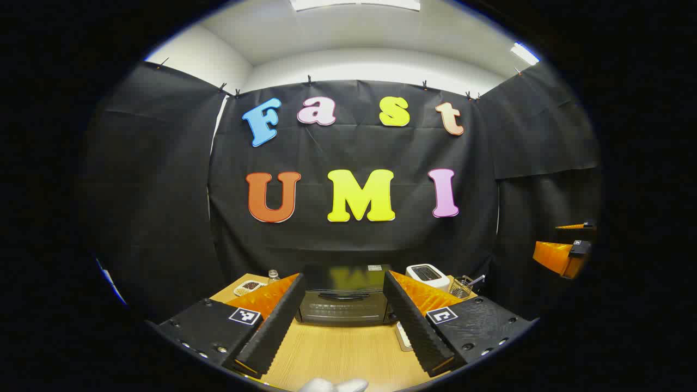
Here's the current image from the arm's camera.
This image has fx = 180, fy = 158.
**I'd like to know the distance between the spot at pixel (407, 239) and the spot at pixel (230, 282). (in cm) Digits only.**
107.9

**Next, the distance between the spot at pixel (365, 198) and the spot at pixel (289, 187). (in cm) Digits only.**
38.3

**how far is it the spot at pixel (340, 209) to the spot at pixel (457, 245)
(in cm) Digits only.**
67.8

